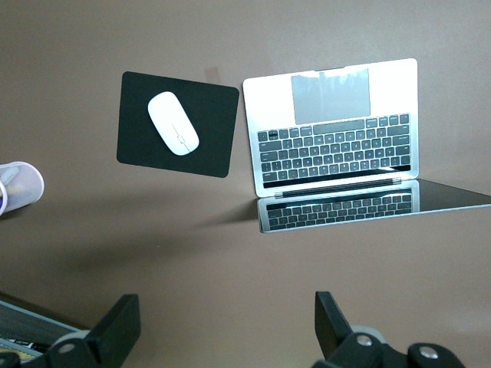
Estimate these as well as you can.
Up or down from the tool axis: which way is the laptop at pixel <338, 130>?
Up.
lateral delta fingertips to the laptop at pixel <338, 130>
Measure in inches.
6.7 in to the right.
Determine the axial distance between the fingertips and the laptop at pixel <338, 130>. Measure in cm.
37.8 cm.
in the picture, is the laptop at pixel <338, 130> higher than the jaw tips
Yes.
